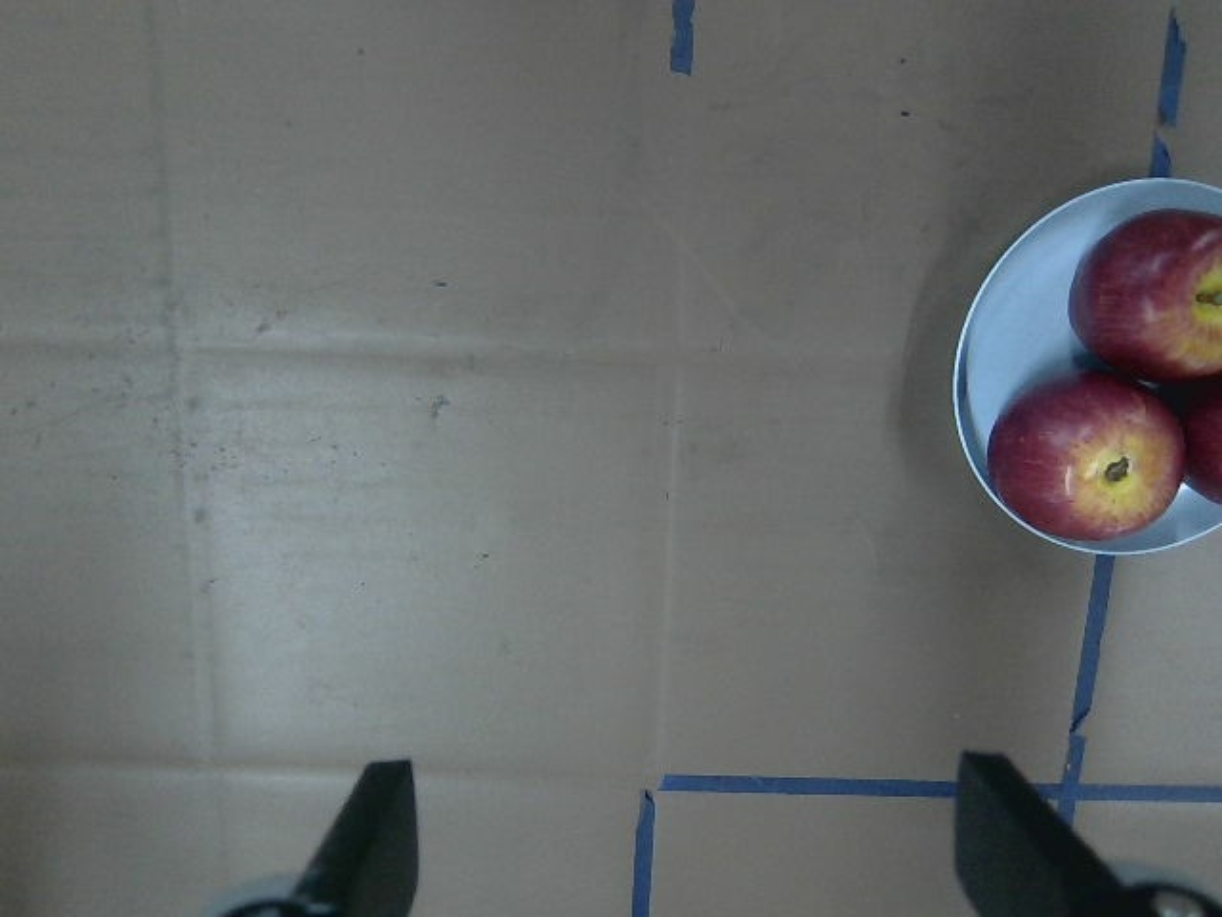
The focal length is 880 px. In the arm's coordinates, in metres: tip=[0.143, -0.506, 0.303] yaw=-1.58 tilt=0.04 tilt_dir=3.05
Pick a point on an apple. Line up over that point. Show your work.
Apple: at (1089, 447)
Where the gripper would land: (642, 490)
Offset right in the picture ~ 0.195 m
Offset up in the picture ~ 0.029 m
Picture right, in the arm's axes = (cos(yaw), sin(yaw)) = (cos(-1.58), sin(-1.58)) = (-0.009, -1.000)
Picture up, in the arm's axes = (-sin(yaw), cos(yaw)) = (1.000, -0.009)
Move = offset right * picture right + offset up * picture up = 0.195 * (-0.009, -1.000) + 0.029 * (1.000, -0.009) = (0.027, -0.195) m
Target = tip + move = (0.143, -0.506) + (0.027, -0.195) = (0.170, -0.701) m
Length of the move = sqrt(0.027**2 + (-0.195)**2) = 0.197 m
Lined up before the move (within 0.02 m)? 0.197 >= 0.02, so no
